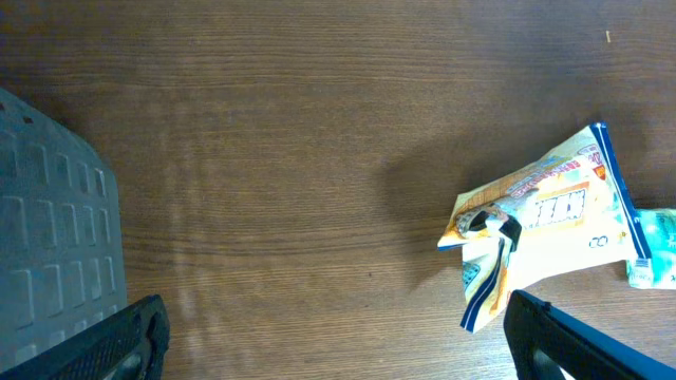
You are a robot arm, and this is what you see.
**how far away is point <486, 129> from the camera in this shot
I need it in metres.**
0.350 metres

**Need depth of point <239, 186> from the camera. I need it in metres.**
0.322 metres

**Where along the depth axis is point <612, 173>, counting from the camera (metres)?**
0.315 metres

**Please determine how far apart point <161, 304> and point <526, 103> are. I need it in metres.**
0.381 metres

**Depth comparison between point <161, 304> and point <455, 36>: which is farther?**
Point <455, 36>

